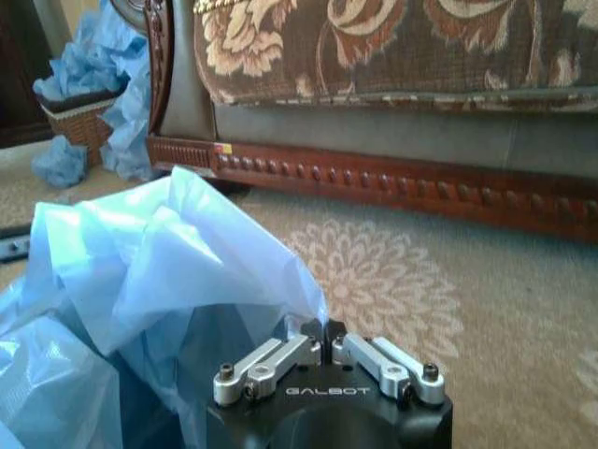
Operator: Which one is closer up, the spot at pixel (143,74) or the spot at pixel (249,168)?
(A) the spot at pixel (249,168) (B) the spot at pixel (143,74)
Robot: A
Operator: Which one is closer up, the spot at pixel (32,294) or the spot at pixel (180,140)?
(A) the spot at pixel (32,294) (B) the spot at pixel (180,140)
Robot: A
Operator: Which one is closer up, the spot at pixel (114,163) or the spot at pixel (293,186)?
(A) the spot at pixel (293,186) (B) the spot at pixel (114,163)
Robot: A
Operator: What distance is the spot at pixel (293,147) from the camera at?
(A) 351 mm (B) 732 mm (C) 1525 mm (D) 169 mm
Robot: B
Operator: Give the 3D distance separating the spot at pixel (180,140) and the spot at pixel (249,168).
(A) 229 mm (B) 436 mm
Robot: A
